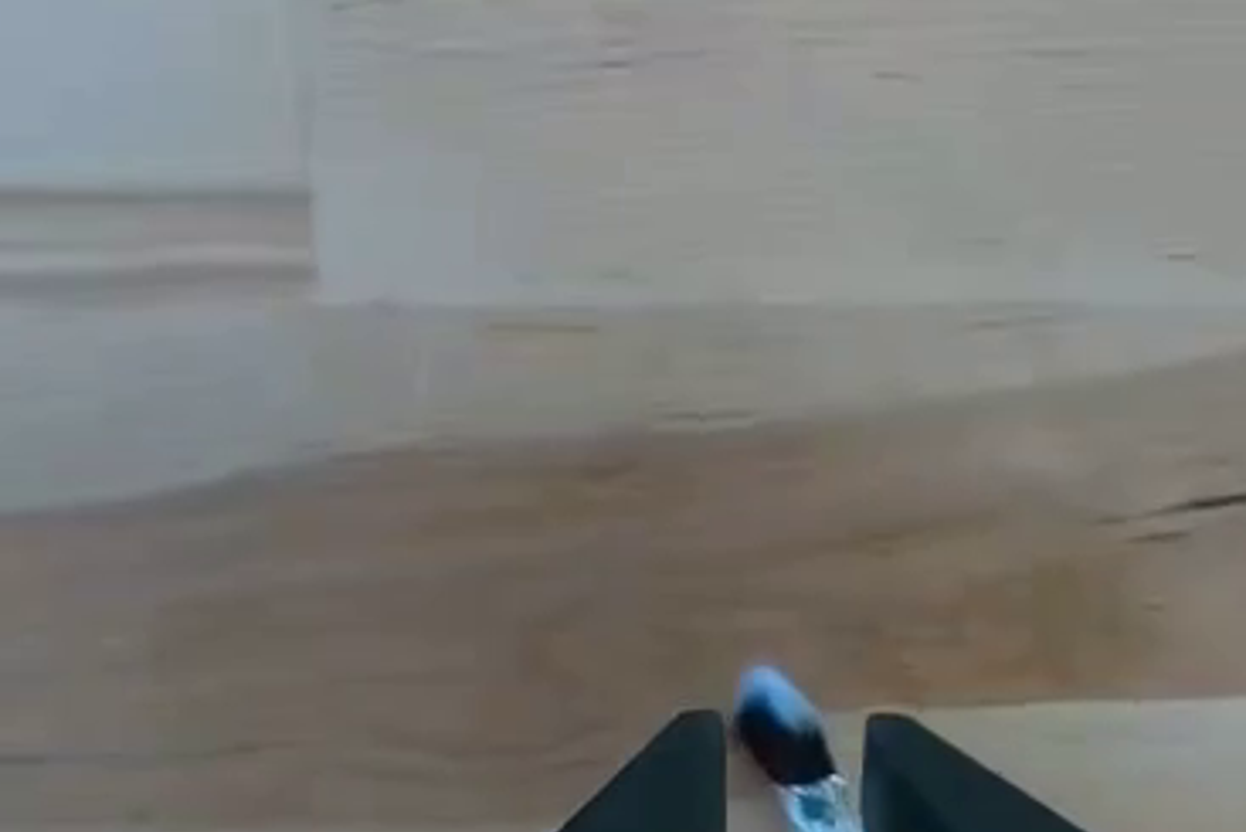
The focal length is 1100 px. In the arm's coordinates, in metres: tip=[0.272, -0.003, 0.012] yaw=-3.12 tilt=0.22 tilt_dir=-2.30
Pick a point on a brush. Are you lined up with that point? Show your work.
Brush: at (779, 725)
Spot straight below the gripper: (785, 738)
Gap right in the image ~ -0.001 m
Gap up in the image ~ 0.001 m
Image right, in the arm's axes = (cos(yaw), sin(yaw)) = (cos(-3.12), sin(-3.12)) = (-1.000, -0.022)
Image up, in the arm's axes = (-sin(yaw), cos(yaw)) = (0.022, -1.000)
Move = gap right * image right + gap up * image up = -0.001 * (-1.000, -0.022) + 0.001 * (0.022, -1.000) = (0.001, -0.001) m
Target = tip + move = (0.272, -0.003) + (0.001, -0.001) = (0.273, -0.004) m
Distance to move = sqrt(0.001**2 + (-0.001)**2) = 0.001 m
Lined up (within 0.02 m)? 0.001 < 0.02, so yes
